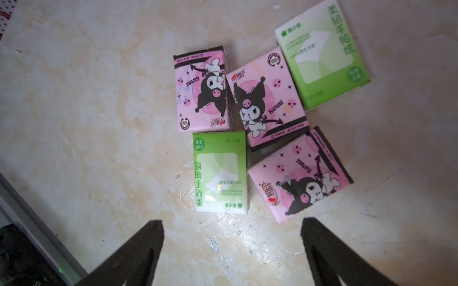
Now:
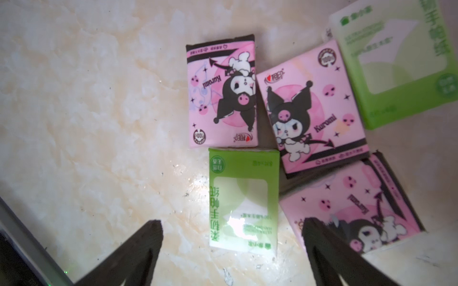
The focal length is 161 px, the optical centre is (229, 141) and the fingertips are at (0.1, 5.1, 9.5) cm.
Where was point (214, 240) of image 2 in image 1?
[198, 206]
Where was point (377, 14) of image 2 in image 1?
[304, 28]
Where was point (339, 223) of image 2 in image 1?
[291, 182]
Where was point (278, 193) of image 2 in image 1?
[245, 163]
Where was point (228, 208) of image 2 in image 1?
[208, 178]
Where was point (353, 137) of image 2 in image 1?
[296, 116]
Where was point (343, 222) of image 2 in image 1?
[294, 180]
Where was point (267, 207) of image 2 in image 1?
[237, 174]
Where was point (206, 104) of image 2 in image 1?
[189, 98]
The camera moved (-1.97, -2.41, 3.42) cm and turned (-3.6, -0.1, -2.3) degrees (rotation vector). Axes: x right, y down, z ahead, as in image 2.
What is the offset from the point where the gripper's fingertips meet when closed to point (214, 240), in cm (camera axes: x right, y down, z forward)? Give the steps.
In image 1: (198, 206)
Lens distortion: small
Corrected for the turn = (198, 206) rotated by (3.6, 0.1, 2.3) degrees = (197, 193)
Disparity in y = 193 - 240 = -47 px
Pixels from centre = 193 - 141 = 52 px
Depth = (focal length * move down - pixels from centre * move ahead) / disparity = (161 * (-2.41) - 52 * 3.42) / (-47) = (-388.01 - 177.84) / (-47) = -565.85 / (-47) = 12.0 cm
Right of the camera ~ -1.2 cm
Down from the camera ~ 7.0 cm
Offset = (right, down, depth) - fingertips = (-1.2, 7.0, 12.0) - (0.1, 5.1, 9.5) = (-1.3, 1.9, 2.5) cm
Between the fingers? no
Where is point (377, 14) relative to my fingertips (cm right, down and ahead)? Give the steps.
In image 1: (304, 28)
Lens distortion: small
Corrected for the turn = (304, 28) rotated by (3.6, 0.1, 2.3) degrees = (313, 15)
Disparity in x = 313 - 377 = -64 px
Pixels from centre = 313 - 229 = 84 px
Depth = (focal length * move right - pixels from centre * move ahead) / disparity = (161 * (-1.97) - 84 * 3.42) / (-64) = (-317.17 - 287.28) / (-64) = -604.45 / (-64) = 9.4 cm
Right of the camera ~ 8.7 cm
Down from the camera ~ -7.0 cm
Offset = (right, down, depth) - fingertips = (8.7, -7.0, 9.4) - (0.1, 5.1, 9.5) = (8.6, -12.1, -0.1) cm
Between the fingers? no
